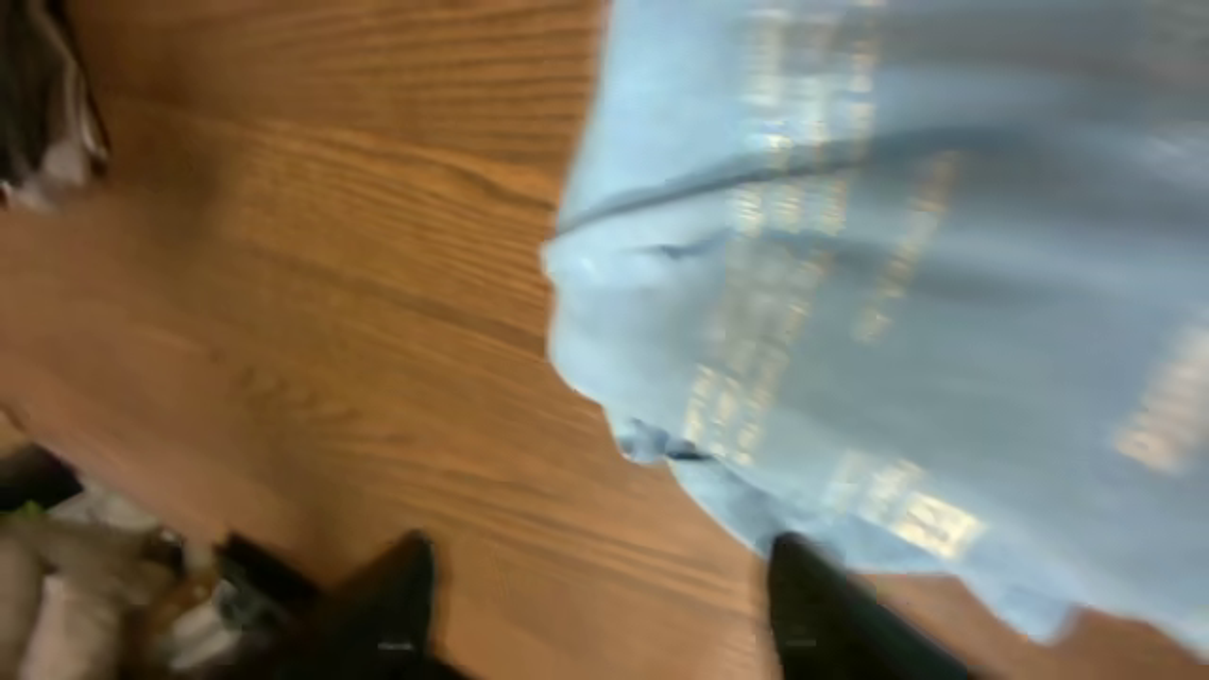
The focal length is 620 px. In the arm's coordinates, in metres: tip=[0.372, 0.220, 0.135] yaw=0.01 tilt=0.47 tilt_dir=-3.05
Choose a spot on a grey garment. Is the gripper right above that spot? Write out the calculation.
Grey garment: at (875, 254)
Going straight down, the gripper lands at: (788, 277)
Offset right in the image ≈ 0.025 m
Offset up in the image ≈ 0.012 m
Image right, in the arm's axes = (cos(yaw), sin(yaw)) = (cos(0.01), sin(0.01)) = (1.000, 0.010)
Image up, in the arm's axes = (-sin(yaw), cos(yaw)) = (-0.010, 1.000)
Move = offset right × image right + offset up × image up = 0.025 × (1.000, 0.010) + 0.012 × (-0.010, 1.000) = (0.025, 0.012) m
New position = tip + move = (0.372, 0.220) + (0.025, 0.012) = (0.397, 0.232) m
Length of the move = √(0.025² + 0.012²) = 0.028 m
Lined up (within 0.02 m)? 0.028 ≥ 0.02, so no
